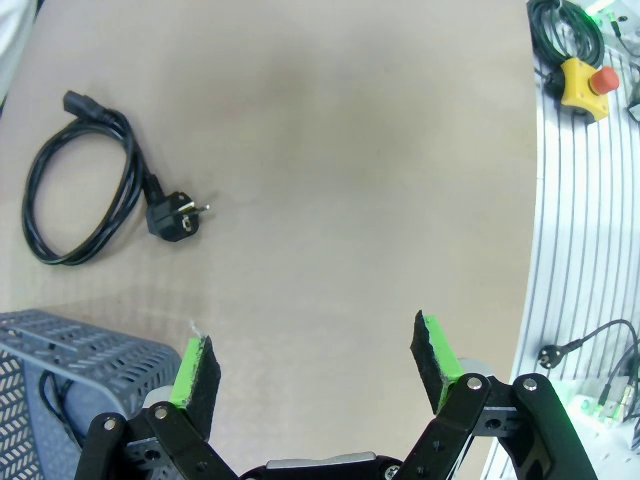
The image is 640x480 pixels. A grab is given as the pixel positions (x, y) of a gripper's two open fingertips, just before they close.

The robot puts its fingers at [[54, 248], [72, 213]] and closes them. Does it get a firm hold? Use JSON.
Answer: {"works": false, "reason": "misses"}

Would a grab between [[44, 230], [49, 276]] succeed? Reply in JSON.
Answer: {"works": false, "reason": "off_balance"}

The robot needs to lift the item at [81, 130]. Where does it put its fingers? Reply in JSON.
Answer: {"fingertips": [[92, 214], [126, 255]]}

